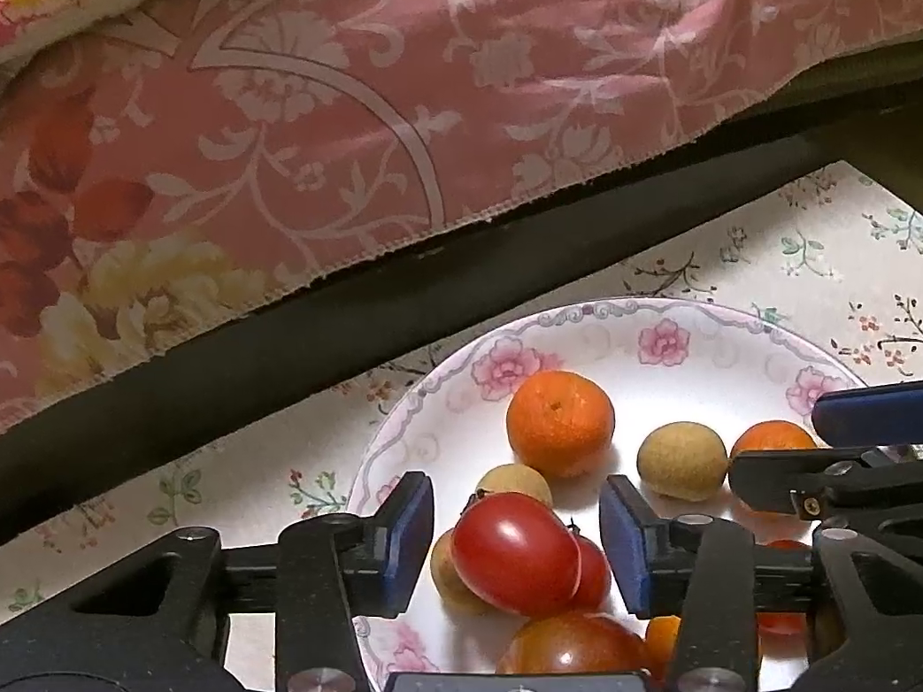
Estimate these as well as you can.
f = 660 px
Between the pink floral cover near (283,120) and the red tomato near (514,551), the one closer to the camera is the red tomato.
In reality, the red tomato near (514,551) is 4 centimeters wide.
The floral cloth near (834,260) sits 30 centimeters from the camera.
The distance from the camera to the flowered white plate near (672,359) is 24 centimeters.
